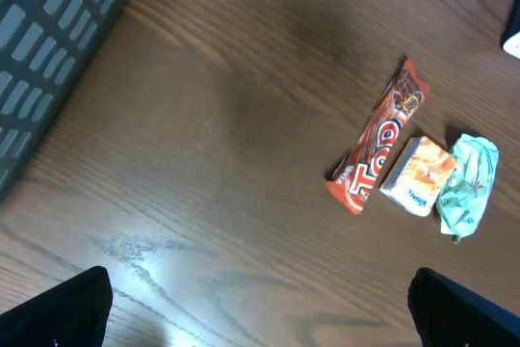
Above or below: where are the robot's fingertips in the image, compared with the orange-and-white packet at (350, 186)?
below
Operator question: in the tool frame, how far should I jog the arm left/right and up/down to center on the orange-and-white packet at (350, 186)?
right by 3.8 inches, down by 3.4 inches
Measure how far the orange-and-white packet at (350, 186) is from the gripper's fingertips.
10.1 inches
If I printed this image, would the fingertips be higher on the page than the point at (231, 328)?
yes
